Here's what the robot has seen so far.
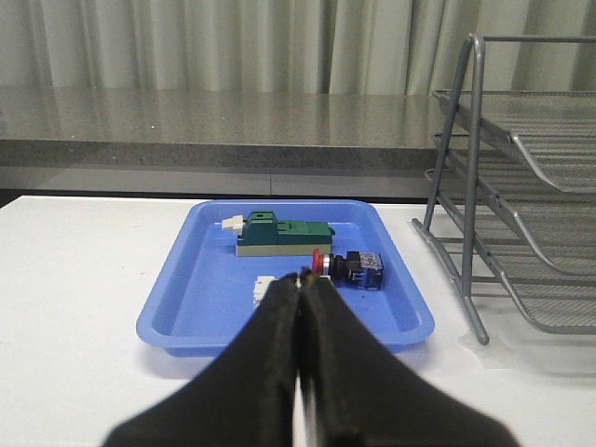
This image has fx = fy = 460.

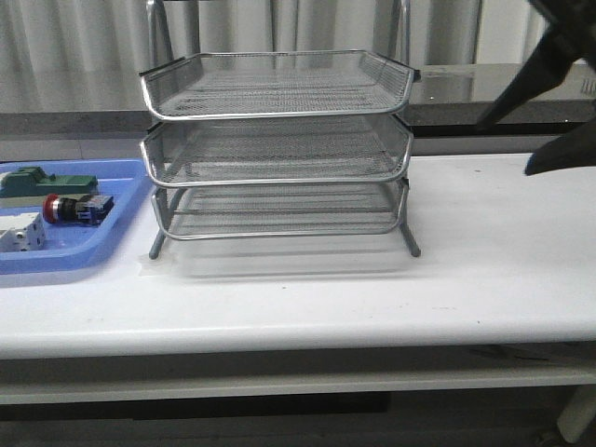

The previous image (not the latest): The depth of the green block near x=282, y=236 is 56 cm.
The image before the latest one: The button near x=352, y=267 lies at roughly 50 cm from the camera.
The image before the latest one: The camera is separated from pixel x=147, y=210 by 70 cm.
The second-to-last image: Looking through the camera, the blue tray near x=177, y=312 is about 45 cm away.
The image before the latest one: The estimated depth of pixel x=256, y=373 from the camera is 7 cm.
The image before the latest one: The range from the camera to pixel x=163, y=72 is 126 cm.
